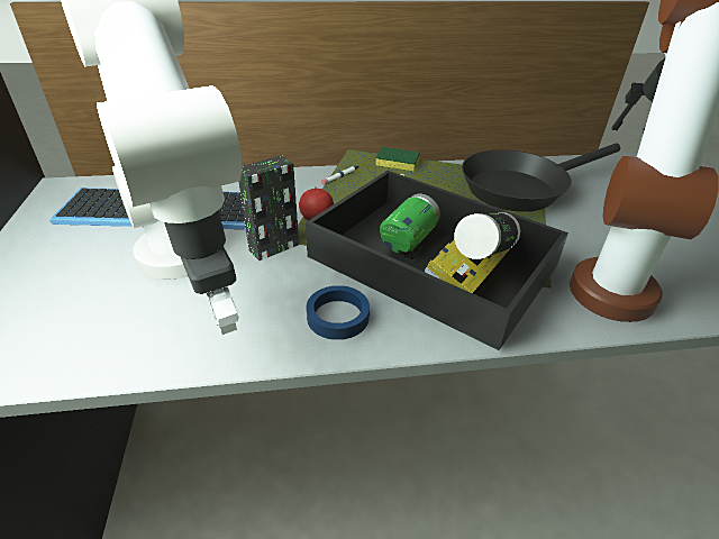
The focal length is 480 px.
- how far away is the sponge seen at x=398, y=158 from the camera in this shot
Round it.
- 46 in
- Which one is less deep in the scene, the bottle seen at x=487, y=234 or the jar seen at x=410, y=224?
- the bottle
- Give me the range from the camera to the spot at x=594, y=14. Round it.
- 49 in
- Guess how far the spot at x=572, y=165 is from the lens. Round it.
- 44 in
